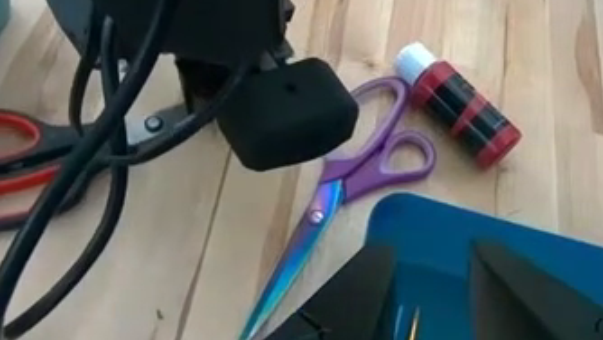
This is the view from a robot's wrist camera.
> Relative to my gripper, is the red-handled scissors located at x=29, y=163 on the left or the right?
The red-handled scissors located at x=29, y=163? left.
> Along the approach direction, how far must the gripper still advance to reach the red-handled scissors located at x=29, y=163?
The red-handled scissors located at x=29, y=163: 0.209 m.
